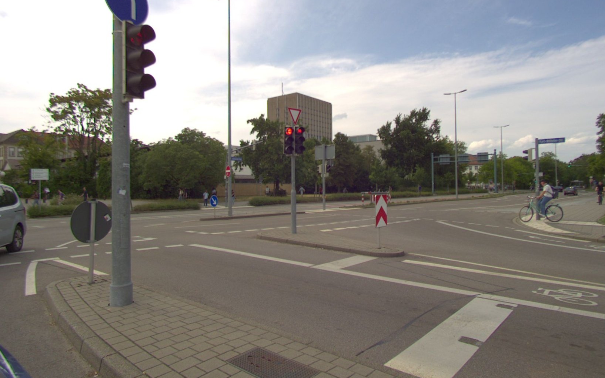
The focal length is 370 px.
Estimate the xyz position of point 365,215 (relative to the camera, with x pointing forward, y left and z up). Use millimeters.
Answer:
(20715, -3520, -1424)

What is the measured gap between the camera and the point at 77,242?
413 inches

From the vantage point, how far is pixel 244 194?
61.7 meters

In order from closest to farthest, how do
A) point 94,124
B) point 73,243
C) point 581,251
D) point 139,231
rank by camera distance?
1. point 581,251
2. point 73,243
3. point 139,231
4. point 94,124

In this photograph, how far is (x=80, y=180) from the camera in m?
55.0

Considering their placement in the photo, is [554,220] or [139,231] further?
[554,220]

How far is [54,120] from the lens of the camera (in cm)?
4974

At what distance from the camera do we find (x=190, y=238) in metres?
11.1

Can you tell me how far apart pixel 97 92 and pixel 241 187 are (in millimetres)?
25470

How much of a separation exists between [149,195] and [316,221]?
120 ft

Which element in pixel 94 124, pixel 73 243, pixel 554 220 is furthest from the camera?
pixel 94 124

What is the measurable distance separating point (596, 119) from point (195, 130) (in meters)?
62.4

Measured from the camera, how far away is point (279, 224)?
15.5m

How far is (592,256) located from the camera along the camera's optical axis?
28.7 ft

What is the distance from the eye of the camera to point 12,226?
28.5 feet

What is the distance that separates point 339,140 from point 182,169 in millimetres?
36708

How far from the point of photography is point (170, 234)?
11.9 meters

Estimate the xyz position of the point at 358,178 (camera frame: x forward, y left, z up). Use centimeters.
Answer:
(7989, -1218, 218)

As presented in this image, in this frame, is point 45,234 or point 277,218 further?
point 277,218

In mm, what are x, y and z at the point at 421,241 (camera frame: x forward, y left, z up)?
(10781, -3416, -1480)

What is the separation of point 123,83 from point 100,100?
56.9m

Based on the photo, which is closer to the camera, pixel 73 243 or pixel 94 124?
pixel 73 243

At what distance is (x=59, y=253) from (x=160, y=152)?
34227mm
